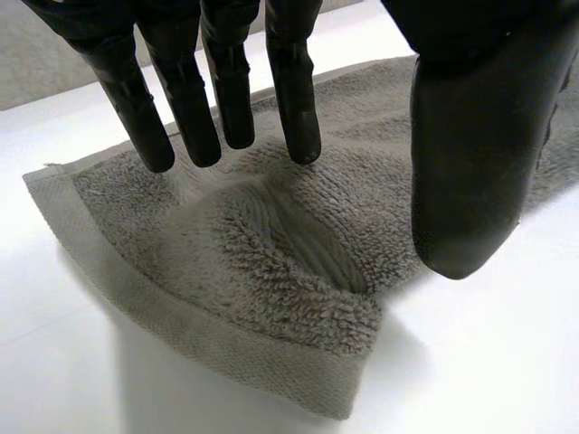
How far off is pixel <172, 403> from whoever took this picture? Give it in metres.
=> 0.142 metres
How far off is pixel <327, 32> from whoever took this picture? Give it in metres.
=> 0.587 metres
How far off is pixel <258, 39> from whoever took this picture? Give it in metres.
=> 0.631 metres
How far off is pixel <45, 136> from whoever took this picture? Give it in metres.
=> 0.421 metres
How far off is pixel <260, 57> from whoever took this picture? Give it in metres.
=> 0.542 metres
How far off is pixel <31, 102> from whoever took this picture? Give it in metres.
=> 0.560 metres
